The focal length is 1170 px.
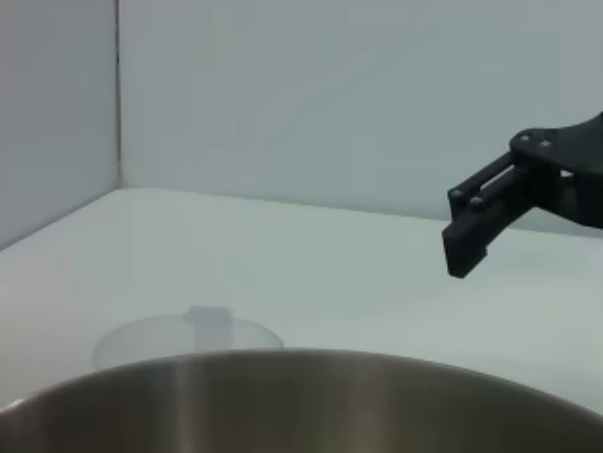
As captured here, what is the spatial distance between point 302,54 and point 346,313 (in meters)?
0.251

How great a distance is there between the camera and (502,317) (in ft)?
2.237

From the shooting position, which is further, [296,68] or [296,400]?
[296,68]

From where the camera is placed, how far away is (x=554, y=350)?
636 mm

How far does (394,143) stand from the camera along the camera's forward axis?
0.858 metres

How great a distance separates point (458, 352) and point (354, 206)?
0.890ft

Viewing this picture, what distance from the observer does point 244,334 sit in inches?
25.42

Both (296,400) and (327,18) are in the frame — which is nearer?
(296,400)

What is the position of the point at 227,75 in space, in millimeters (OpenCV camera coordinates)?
(-55, -113, 876)

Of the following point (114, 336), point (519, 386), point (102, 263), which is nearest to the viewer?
point (519, 386)

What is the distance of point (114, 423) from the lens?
0.381 meters

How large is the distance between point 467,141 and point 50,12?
0.304 metres

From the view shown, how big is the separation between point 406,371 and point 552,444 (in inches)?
2.24

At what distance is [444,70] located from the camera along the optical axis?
83.0 cm

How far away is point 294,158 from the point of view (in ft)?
2.901

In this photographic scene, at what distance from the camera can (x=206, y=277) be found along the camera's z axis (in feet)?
2.408

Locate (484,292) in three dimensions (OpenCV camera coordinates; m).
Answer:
(0.113, 0.041, 0.721)

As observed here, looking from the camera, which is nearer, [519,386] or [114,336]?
[519,386]

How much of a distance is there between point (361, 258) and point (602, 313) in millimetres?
166

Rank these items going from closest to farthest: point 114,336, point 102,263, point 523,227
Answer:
point 114,336, point 102,263, point 523,227

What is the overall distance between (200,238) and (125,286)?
4.06 inches

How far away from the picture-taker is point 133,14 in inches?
34.60

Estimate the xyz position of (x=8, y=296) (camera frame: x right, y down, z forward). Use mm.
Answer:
(-172, 41, 691)
